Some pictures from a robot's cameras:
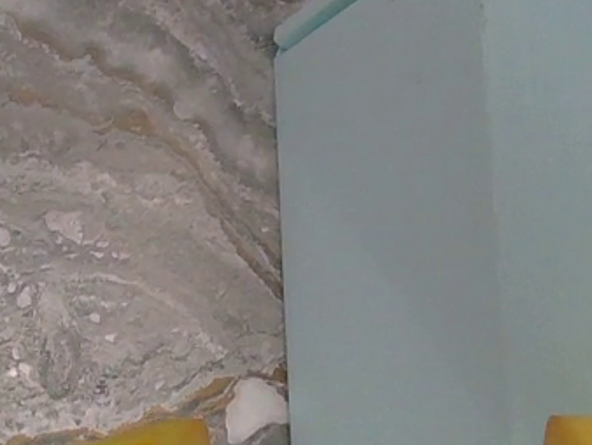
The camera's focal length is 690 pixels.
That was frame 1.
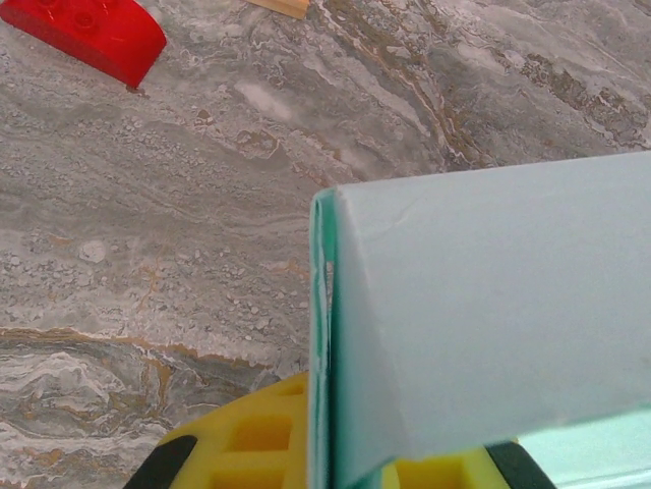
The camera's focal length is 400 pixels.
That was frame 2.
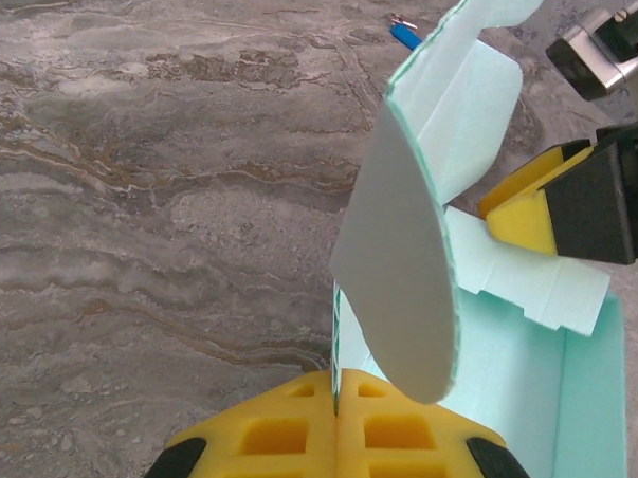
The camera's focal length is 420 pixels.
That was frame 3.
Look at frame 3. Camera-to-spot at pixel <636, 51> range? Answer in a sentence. The z-distance from the camera to the spot at pixel <636, 51> is 20cm.
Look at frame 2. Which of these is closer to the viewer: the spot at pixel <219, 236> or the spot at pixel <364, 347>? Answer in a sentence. Comparing the spot at pixel <219, 236> with the spot at pixel <364, 347>, the nearer to the camera is the spot at pixel <364, 347>.
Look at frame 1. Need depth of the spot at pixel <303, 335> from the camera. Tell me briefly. The depth of the spot at pixel <303, 335> is 20cm.
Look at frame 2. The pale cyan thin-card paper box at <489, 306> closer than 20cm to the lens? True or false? true
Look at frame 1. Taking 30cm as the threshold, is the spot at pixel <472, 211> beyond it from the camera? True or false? false
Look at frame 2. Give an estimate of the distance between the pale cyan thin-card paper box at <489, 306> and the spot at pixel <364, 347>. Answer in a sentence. The vector from the pale cyan thin-card paper box at <489, 306> to the spot at pixel <364, 347> has a length of 2cm.
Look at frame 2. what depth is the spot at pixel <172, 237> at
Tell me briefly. The scene depth at the spot at pixel <172, 237> is 19cm.
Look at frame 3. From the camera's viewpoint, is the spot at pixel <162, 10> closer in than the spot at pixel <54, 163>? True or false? false
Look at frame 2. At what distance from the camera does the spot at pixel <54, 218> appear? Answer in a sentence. In camera coordinates, the spot at pixel <54, 218> has a depth of 18cm.
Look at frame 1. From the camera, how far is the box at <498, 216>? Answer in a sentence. From where the picture was taken, the box at <498, 216> is about 12cm away.
